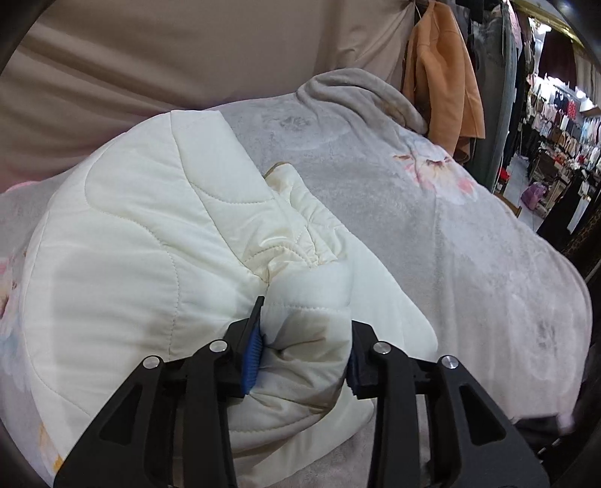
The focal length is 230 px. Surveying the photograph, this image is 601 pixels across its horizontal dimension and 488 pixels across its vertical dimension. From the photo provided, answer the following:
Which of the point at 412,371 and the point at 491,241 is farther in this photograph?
the point at 491,241

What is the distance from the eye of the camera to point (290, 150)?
365 millimetres

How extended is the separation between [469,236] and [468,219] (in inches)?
1.96

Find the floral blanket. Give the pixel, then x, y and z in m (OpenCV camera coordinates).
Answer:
(432, 233), at (0.172, -0.015, 0.264)

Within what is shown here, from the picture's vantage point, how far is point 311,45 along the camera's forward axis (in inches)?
16.99

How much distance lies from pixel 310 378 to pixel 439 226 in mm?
283

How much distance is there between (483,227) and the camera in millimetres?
285

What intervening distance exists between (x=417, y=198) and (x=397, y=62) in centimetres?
50.7

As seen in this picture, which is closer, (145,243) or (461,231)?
(145,243)

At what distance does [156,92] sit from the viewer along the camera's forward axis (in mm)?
334

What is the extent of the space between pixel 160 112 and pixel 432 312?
591 millimetres

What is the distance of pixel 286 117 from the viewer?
43.4cm

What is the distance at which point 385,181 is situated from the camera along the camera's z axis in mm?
342

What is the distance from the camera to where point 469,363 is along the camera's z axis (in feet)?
0.47

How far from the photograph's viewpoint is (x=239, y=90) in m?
0.45

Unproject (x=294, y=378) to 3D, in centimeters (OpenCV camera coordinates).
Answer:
(-0.2, 5.1, 7.8)

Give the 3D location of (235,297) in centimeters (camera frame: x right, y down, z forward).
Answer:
(-3.9, 3.2, 13.4)

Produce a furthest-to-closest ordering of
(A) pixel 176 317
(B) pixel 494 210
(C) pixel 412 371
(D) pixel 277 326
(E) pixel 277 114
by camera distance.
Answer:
(E) pixel 277 114 > (B) pixel 494 210 > (A) pixel 176 317 > (D) pixel 277 326 > (C) pixel 412 371
